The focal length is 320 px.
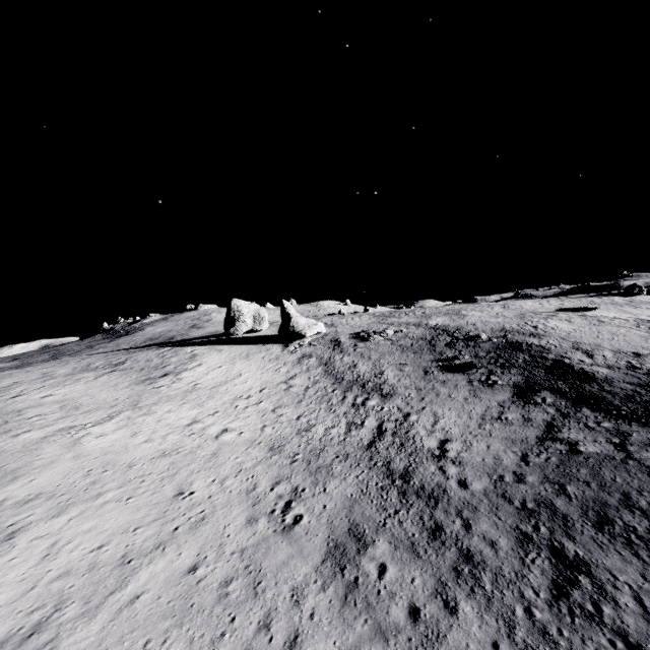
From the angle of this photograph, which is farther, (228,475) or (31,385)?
(31,385)

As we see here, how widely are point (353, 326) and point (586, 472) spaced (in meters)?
40.4

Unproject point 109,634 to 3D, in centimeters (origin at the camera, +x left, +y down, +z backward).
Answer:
(598, 856, -900)

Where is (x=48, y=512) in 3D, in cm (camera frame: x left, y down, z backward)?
(1236, 837, -1452)

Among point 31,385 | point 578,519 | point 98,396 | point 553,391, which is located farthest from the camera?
point 31,385

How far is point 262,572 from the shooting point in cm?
1115

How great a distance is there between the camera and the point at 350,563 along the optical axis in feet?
37.0

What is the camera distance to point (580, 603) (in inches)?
346

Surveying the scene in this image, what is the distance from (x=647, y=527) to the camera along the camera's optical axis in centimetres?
1108

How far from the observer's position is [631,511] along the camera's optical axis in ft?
39.2

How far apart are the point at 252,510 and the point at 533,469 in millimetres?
13555

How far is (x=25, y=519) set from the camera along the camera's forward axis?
1399 cm

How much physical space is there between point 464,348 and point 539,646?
3090cm

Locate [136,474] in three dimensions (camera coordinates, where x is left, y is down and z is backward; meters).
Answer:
(10.41, 8.28, -17.95)

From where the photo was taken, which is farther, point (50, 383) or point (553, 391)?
point (50, 383)

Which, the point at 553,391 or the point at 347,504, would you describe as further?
the point at 553,391

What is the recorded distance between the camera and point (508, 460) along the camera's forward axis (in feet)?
55.7

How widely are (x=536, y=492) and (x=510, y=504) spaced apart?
5.10 feet

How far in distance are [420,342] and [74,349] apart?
7736 cm

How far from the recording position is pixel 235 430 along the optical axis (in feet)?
78.7

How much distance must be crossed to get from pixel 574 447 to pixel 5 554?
83.1 ft

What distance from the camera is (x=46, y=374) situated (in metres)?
36.8

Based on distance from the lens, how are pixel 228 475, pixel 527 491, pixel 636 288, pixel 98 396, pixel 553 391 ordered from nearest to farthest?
pixel 527 491
pixel 228 475
pixel 553 391
pixel 98 396
pixel 636 288
